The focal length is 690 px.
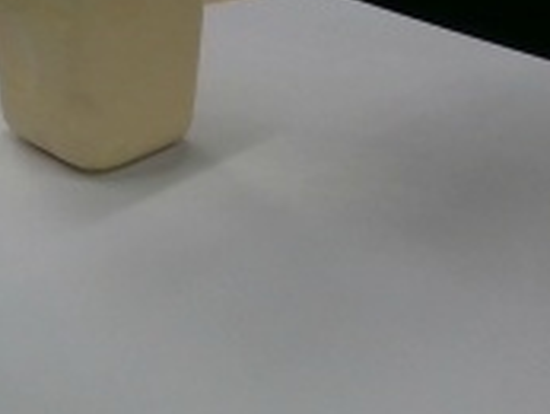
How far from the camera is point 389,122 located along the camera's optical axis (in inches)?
17.81

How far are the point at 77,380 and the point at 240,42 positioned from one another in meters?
0.372

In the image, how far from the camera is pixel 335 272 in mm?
302

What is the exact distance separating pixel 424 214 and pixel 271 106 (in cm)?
13.8

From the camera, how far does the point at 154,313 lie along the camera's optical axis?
26.0 cm

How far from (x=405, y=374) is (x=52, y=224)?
0.534 feet

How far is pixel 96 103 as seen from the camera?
31.7cm

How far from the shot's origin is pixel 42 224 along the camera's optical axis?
29.9 cm

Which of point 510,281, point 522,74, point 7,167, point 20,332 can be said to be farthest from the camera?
point 522,74

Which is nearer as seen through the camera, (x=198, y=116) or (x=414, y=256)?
(x=414, y=256)

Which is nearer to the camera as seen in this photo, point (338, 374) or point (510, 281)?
point (338, 374)

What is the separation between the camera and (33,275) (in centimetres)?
26.8

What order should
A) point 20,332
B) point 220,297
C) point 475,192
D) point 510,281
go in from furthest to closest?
1. point 475,192
2. point 510,281
3. point 220,297
4. point 20,332

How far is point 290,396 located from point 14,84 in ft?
0.686

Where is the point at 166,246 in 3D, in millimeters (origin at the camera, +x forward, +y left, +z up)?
(299, 48, -18)

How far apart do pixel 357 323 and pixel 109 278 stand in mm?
101

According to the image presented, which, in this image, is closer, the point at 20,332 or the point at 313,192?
the point at 20,332

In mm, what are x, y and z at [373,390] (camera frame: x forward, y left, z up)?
(243, -34, -65)

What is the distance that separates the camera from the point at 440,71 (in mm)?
549

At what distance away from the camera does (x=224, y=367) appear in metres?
0.240

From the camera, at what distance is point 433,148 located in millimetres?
427

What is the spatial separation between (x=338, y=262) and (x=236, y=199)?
6.5 cm

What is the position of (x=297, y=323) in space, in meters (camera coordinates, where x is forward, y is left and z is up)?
(0.268, -0.008, -0.046)
